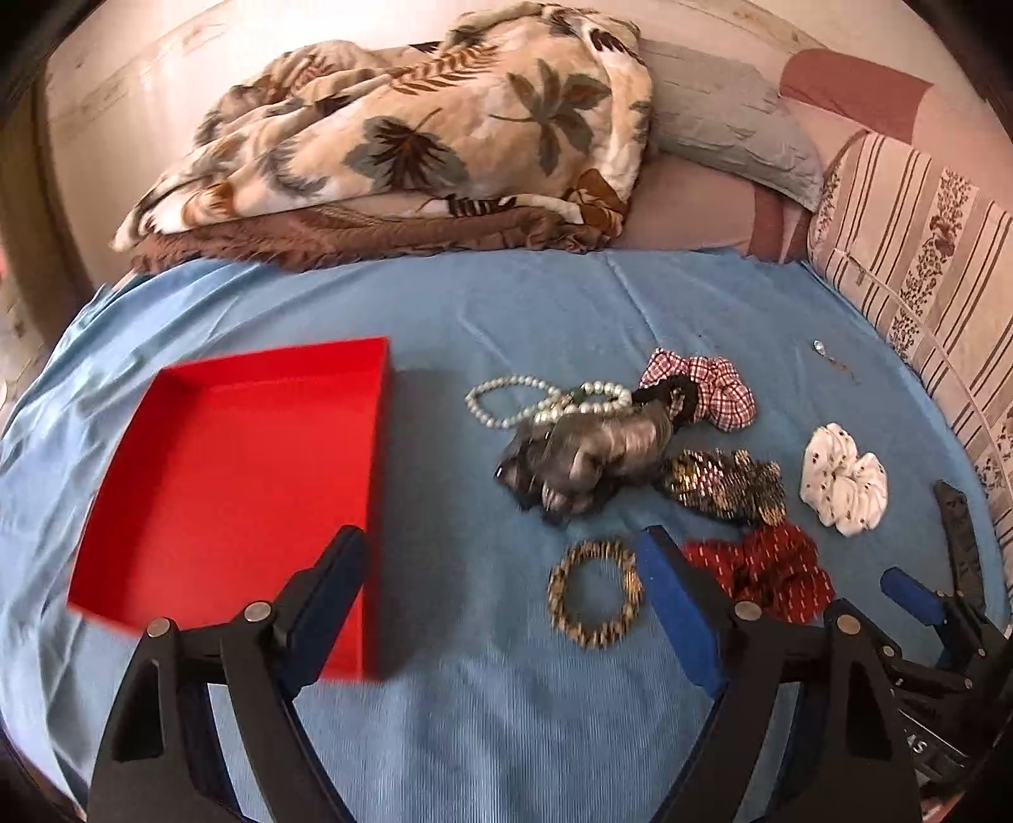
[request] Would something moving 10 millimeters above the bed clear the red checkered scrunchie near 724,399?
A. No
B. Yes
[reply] A
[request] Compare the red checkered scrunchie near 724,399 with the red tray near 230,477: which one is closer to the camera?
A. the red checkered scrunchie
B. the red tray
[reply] B
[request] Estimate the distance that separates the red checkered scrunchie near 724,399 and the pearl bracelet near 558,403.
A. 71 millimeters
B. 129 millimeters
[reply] B
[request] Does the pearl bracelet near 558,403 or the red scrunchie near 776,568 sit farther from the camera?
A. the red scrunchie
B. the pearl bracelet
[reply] B
